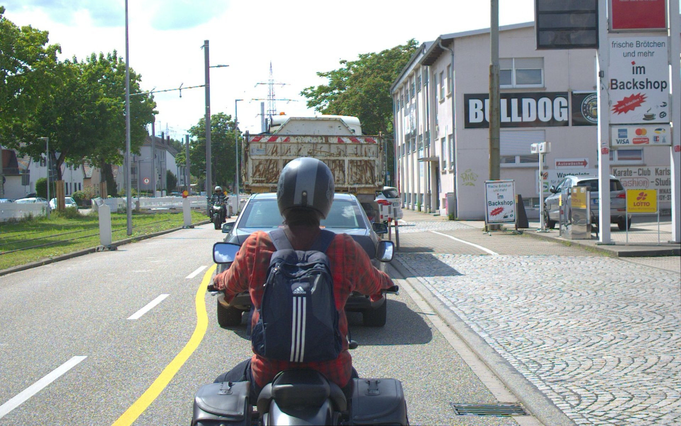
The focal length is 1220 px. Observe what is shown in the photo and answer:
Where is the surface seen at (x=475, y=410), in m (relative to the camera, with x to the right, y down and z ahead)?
(0.97, 1.41, 8.57)

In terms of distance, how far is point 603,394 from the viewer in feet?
28.8

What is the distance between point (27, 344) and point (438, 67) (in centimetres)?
4859

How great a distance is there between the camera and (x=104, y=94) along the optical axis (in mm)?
72670

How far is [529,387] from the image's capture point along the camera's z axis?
926 cm

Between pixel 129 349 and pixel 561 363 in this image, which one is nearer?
pixel 561 363

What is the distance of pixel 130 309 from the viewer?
15212 mm

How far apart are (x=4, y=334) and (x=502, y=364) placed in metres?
5.70

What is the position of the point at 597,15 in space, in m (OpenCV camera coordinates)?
(5.42, -4.01, 25.47)

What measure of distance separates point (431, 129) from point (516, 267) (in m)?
45.6

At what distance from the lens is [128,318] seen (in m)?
14.2

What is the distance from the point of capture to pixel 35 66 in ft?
201

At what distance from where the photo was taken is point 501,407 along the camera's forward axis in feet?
28.8

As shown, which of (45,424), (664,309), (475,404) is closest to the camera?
(45,424)

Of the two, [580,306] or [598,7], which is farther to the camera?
[598,7]

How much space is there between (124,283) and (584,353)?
10.4 meters

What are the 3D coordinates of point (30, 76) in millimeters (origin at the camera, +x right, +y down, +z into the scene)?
(-14979, -6374, 59113)

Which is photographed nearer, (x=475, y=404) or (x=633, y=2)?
(x=475, y=404)

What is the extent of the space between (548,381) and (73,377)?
383cm

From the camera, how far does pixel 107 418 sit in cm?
814

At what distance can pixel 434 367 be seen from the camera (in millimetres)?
10563

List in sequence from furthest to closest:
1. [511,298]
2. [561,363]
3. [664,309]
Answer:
[511,298] → [664,309] → [561,363]

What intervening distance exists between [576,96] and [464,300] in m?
35.0
